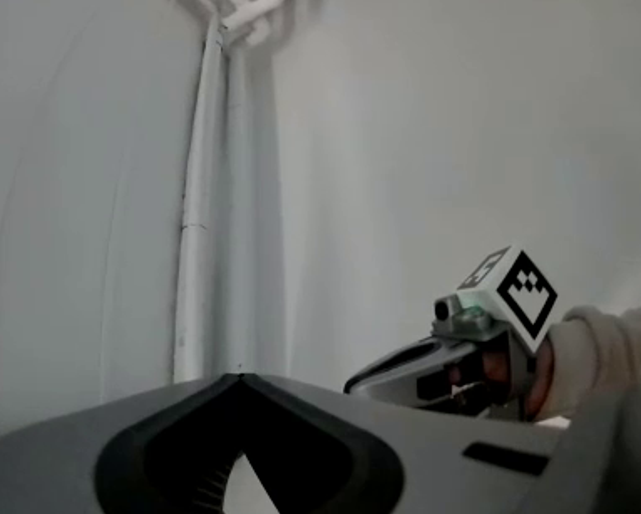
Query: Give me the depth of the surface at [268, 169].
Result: about 1238mm
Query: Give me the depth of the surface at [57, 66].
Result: about 346mm
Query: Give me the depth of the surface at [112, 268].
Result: about 513mm
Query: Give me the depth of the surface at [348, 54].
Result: about 1288mm
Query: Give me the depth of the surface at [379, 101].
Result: about 1178mm
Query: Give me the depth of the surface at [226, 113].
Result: about 1077mm
